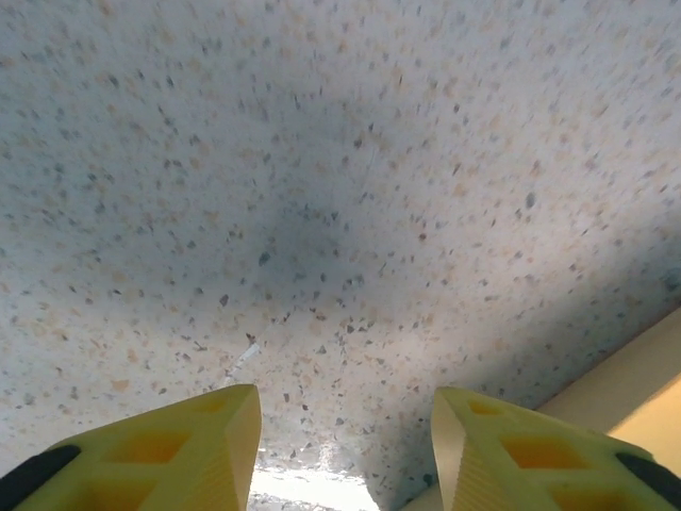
how far away is the surface at (438, 215) from the camera in this shot
Tell me briefly.
I'd estimate 14.3 cm.
Can you tell how far the surface at (348, 335) is from the camera? Tell me briefly.
14.1 cm from the camera.
Camera-to-surface at (411, 290) range? Tell me briefly.
It's about 14.3 cm away.
The surface at (155, 426) and the surface at (517, 279): distance? Tell me briefly.
I'd say 12.3 cm.
How far is the surface at (479, 450) from me, looking through this camera? Tell me briefly.
6.4 cm from the camera.
